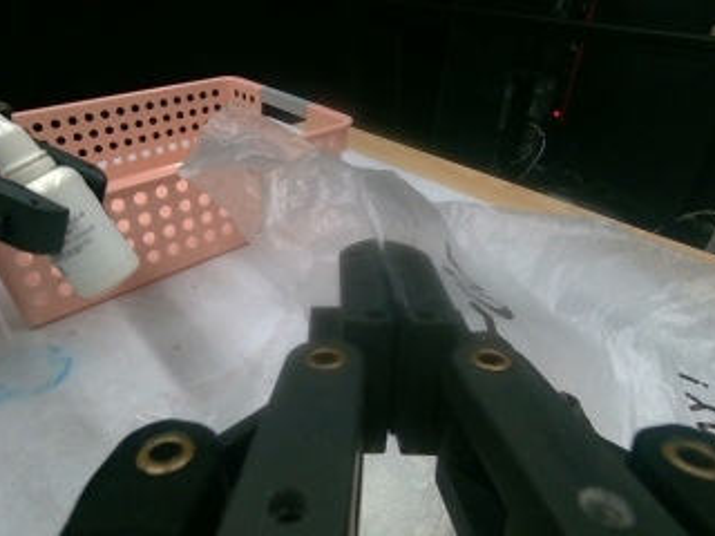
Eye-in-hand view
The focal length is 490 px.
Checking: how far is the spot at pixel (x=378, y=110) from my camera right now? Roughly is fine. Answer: The camera is separated from the spot at pixel (x=378, y=110) by 147cm.
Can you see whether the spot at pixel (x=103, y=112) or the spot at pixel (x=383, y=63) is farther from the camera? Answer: Looking at the spot at pixel (x=103, y=112) and the spot at pixel (x=383, y=63), the one further back is the spot at pixel (x=383, y=63).
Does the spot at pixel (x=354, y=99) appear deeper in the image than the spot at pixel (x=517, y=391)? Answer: yes
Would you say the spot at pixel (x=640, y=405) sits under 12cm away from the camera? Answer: no
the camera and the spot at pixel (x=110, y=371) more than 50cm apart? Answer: no
